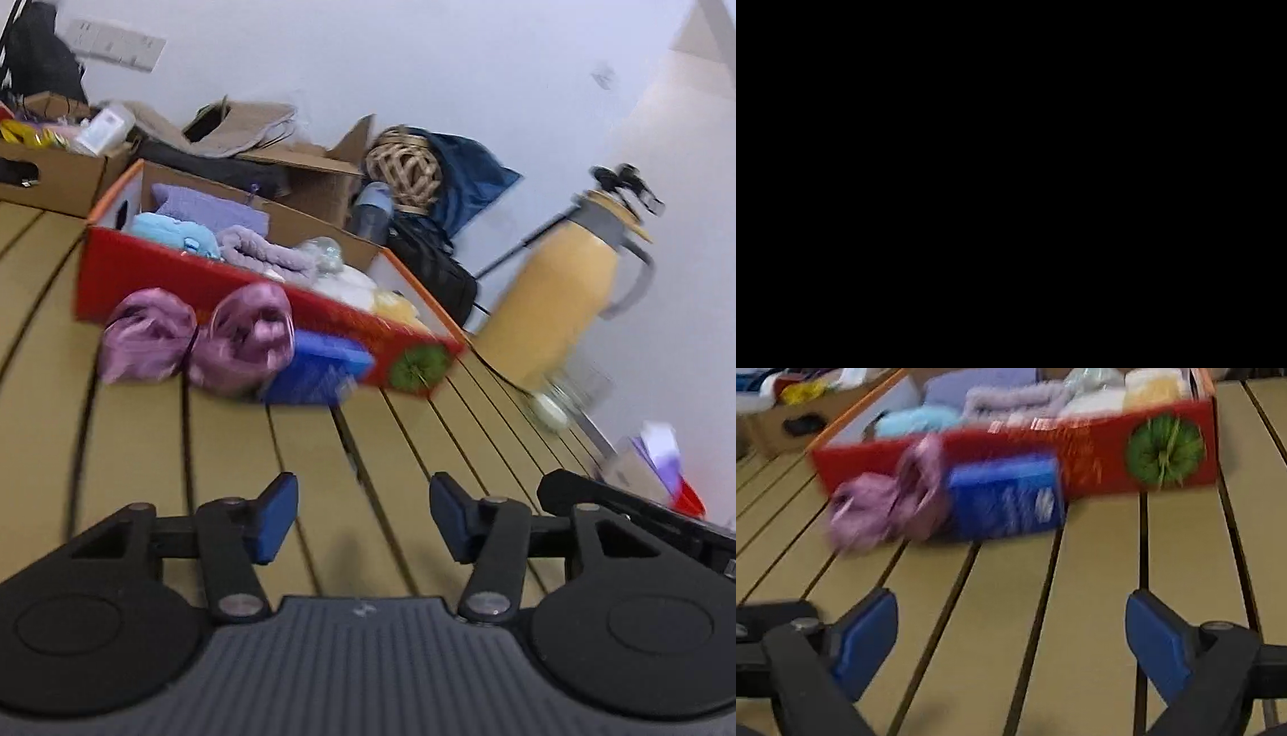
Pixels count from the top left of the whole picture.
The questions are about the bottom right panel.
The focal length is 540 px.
I'm curious how wide the blue packet located at x=1004, y=505 is. Give it in mm.
Answer:
about 75 mm
For this image, determine the depth of the blue packet located at x=1004, y=505. Give it in mm.
Answer:
about 353 mm
What's the camera's distance to the red cardboard box located at x=1155, y=451, in mm?
Answer:
about 355 mm
